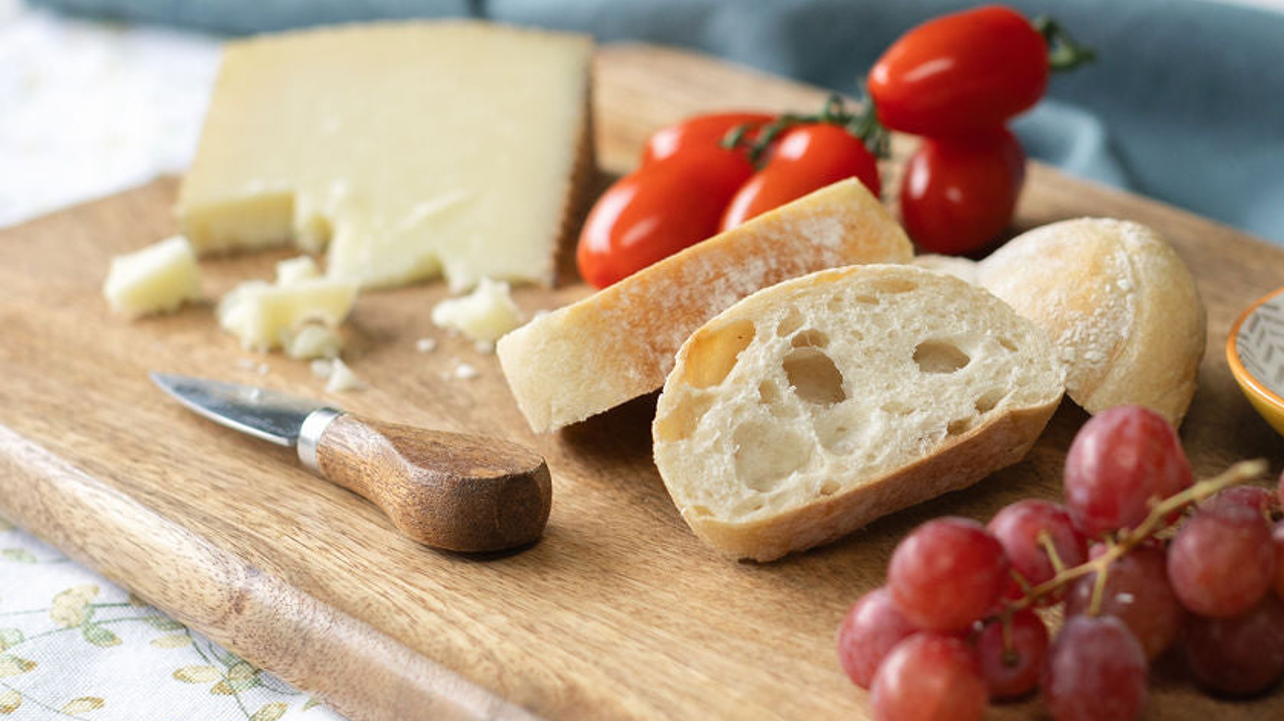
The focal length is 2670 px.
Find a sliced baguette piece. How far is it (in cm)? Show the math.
Location: (681, 302)
Opposite edges: (512, 392), (878, 204)
Apparent size = sqrt((878 - 512)^2 + (392 - 204)^2) = 411 px
True size: about 10.2 cm
Distance from the camera = focal length * true size / apparent size = 2670 * 10.2 / 411 = 66.3 cm
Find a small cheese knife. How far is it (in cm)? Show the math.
Location: (393, 466)
Opposite edges: (150, 375), (543, 519)
Apparent size = sqrt((543 - 150)^2 + (519 - 375)^2) = 419 px
True size: about 9.8 cm
Distance from the camera = focal length * true size / apparent size = 2670 * 9.8 / 419 = 62.4 cm
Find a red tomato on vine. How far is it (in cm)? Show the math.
Location: (969, 71)
Opposite edges: (871, 100), (1074, 42)
Apparent size = sqrt((1074 - 871)^2 + (100 - 42)^2) = 211 px
True size: about 6.1 cm
Distance from the camera = focal length * true size / apparent size = 2670 * 6.1 / 211 = 77.2 cm
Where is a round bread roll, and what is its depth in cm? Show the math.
Location: (1108, 309)
Opposite edges: (1022, 234), (1195, 386)
Apparent size = sqrt((1195 - 1022)^2 + (386 - 234)^2) = 230 px
True size: about 5.8 cm
Distance from the camera = focal length * true size / apparent size = 2670 * 5.8 / 230 = 67.3 cm
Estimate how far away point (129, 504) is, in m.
0.641
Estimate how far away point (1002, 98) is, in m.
0.765
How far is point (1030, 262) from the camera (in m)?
0.688
